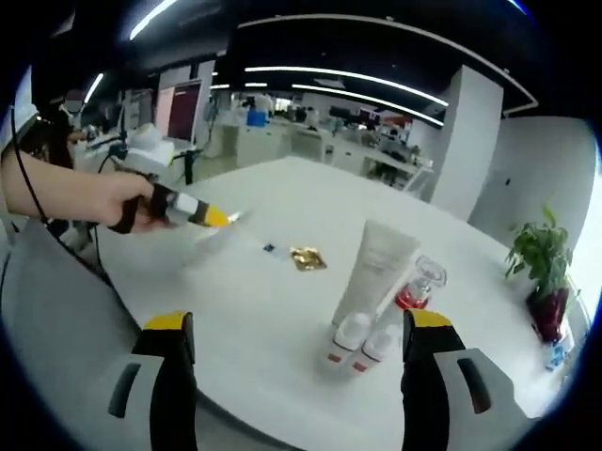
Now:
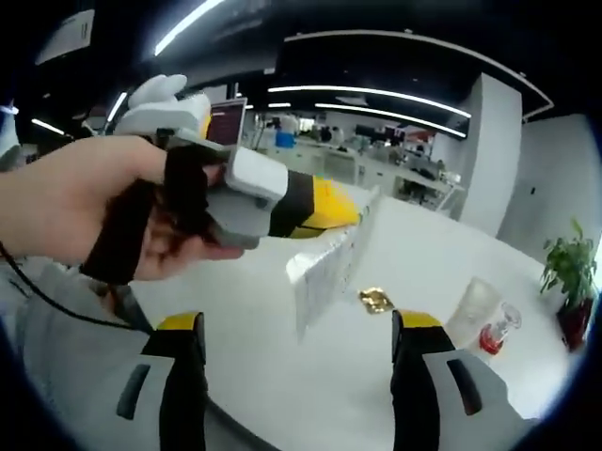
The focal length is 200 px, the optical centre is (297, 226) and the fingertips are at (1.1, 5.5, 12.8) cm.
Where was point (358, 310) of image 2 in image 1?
[289, 267]
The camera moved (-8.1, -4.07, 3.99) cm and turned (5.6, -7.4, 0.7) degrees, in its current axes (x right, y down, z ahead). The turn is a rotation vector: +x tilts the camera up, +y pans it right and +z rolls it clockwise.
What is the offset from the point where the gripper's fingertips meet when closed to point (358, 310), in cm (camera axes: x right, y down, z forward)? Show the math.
Same point in image 1: (289, 267)
Lens distortion: too large to triangulate
Estimated depth ≈ 33.2 cm
Right of the camera ≈ 11.3 cm
Down from the camera ≈ 15.5 cm
From the fingertips = (right, down, depth) - fingertips = (11.3, 15.5, 33.2) - (1.1, 5.5, 12.8) = (10.2, 10.0, 20.4) cm
Would the fingertips close on that exact spot? no
